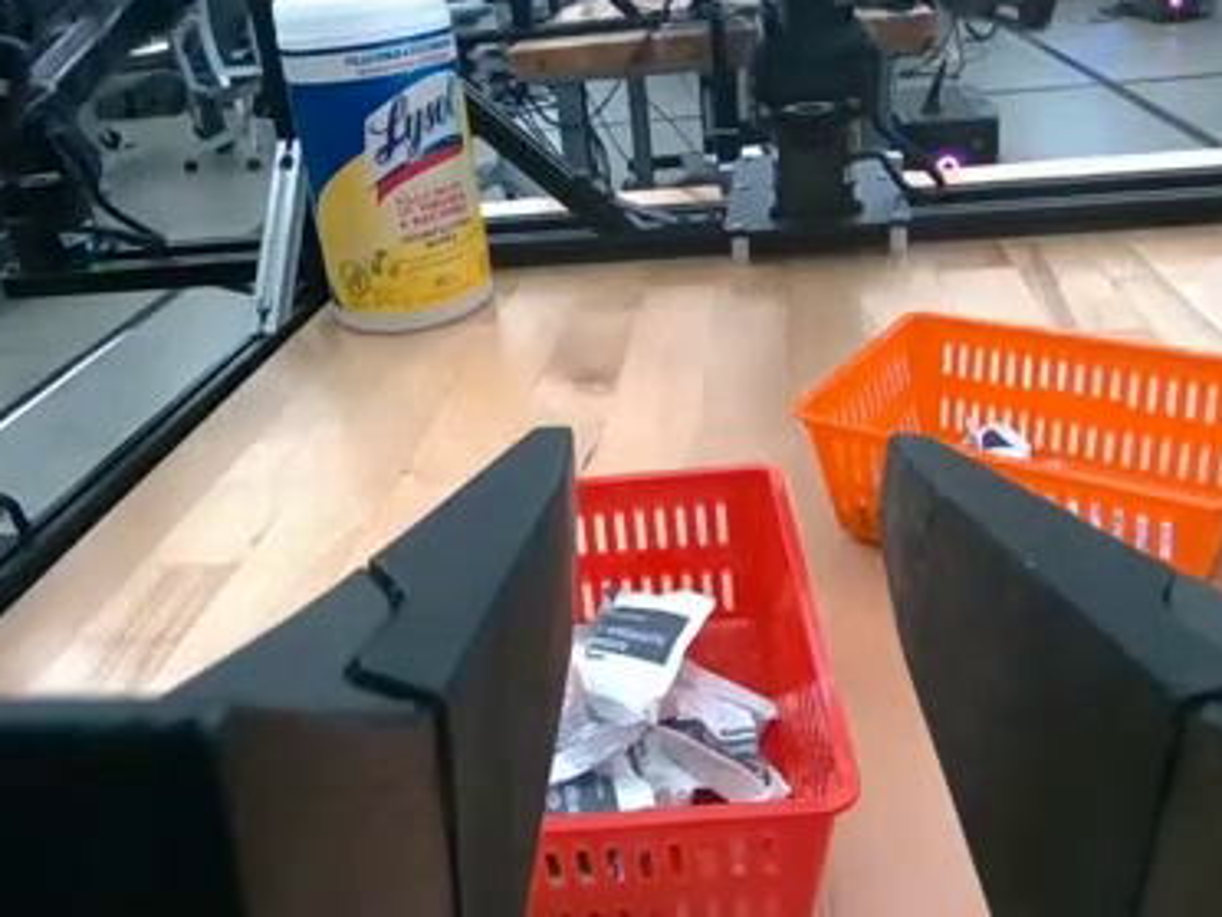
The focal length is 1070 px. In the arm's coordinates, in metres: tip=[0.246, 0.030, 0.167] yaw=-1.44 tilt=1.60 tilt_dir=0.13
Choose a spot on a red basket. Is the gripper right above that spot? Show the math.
Red basket: pixel (694, 527)
Spot straight below the gripper: below the image
Offset right in the image ≈ 0.000 m
Offset up in the image ≈ 0.236 m
Image right, in the arm's axes = (cos(yaw), sin(yaw)) = (cos(-1.44), sin(-1.44)) = (0.130, -0.991)
Image up, in the arm's axes = (-sin(yaw), cos(yaw)) = (0.991, 0.130)
Move = offset right × image right + offset up × image up = 0.000 × (0.130, -0.991) + 0.236 × (0.991, 0.130) = (0.234, 0.031) m
Goal = tip + move = (0.246, 0.030) + (0.234, 0.031) = (0.480, 0.061) m
Distance to move = √(0.234² + 0.031²) = 0.236 m
Lined up (within 0.02 m)? 0.236 ≥ 0.02, so no
